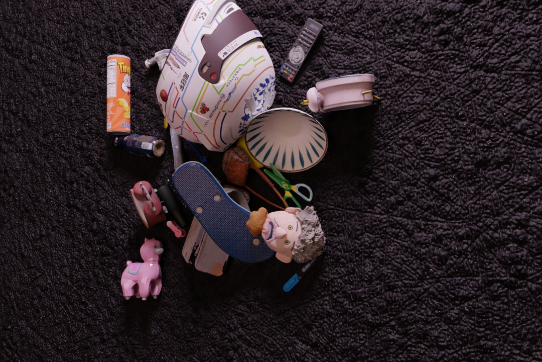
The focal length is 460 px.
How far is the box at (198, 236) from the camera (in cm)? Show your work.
Edge pixels: (231, 187), (197, 270)
True size across the view ≈ 21.9 cm
Size in the image = √((231 − 197)² + (270 − 187)²) = 90 px
Distance from the camera = focal length × true size ÷ size in the image = 460 × 21.9 ÷ 90 = 111.9 cm
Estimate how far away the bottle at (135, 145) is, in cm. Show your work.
Edge pixels: (112, 139), (165, 149)
True size across the view ≈ 14.4 cm
Size in the image = √((165 − 112)² + (149 − 139)²) = 54 px
Distance from the camera = focal length × true size ÷ size in the image = 460 × 14.4 ÷ 54 = 122.7 cm
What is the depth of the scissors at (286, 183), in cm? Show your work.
Edge pixels: (263, 170), (311, 200)
True size across the view ≈ 12.7 cm
Size in the image = √((311 − 263)² + (200 − 170)²) = 57 px
Distance from the camera = focal length × true size ÷ size in the image = 460 × 12.7 ÷ 57 = 102.5 cm
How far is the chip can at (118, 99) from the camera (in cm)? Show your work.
Edge pixels: (118, 54), (118, 134)
True size across the view ≈ 22.1 cm
Size in the image = 134 − 54 = 80 px
Distance from the camera = focal length × true size ÷ size in the image = 460 × 22.1 ÷ 80 = 127.1 cm
